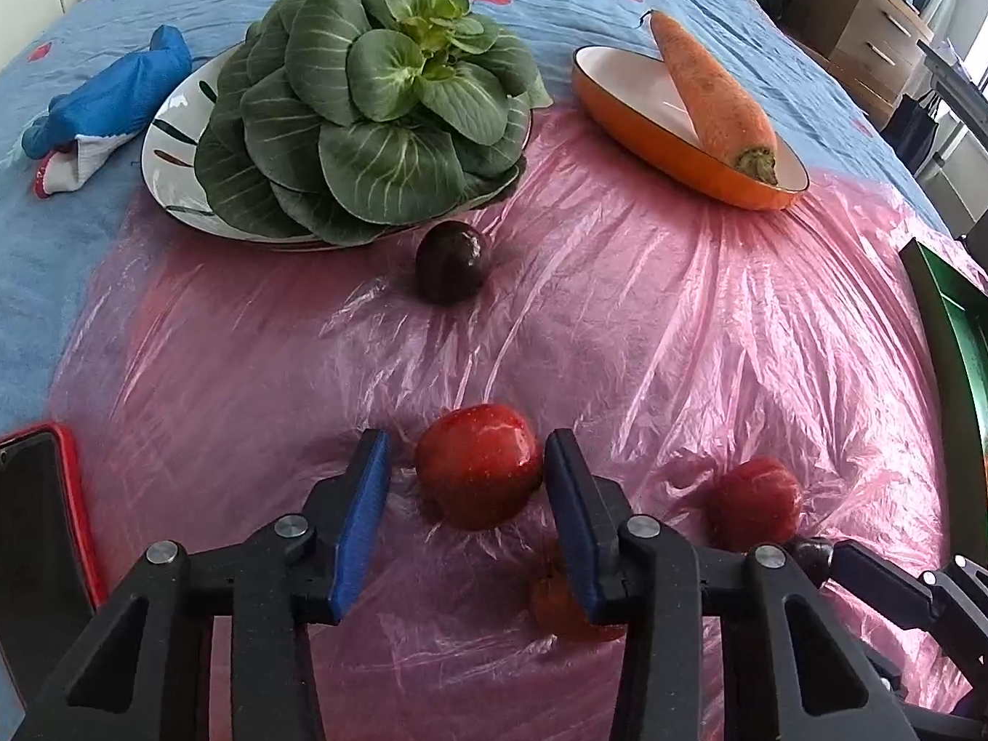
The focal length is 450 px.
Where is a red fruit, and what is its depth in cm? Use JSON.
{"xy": [478, 465], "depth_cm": 10.5}
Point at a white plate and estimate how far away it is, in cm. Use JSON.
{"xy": [171, 156], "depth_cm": 16.7}
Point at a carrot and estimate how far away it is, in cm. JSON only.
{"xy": [717, 102], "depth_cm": 21.6}
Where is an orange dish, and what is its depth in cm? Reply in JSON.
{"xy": [622, 127], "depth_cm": 20.4}
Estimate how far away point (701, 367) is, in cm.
14.5
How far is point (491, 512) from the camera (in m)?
0.11
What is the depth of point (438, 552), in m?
0.11
